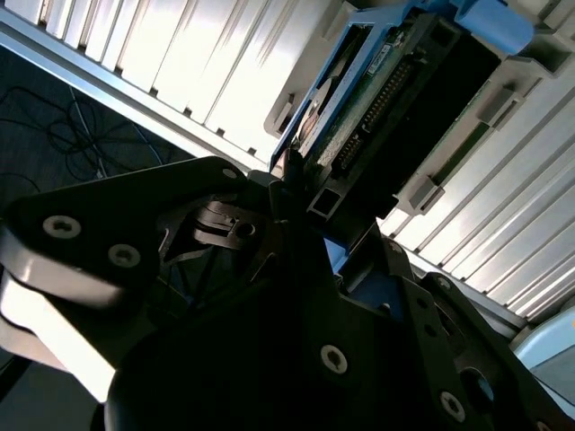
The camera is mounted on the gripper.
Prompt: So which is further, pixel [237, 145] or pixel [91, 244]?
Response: Pixel [237, 145].

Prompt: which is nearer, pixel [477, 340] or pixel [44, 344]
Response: Pixel [44, 344].

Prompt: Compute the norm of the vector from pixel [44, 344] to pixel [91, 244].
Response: 3 cm.

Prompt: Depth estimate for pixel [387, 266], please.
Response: 11 cm.

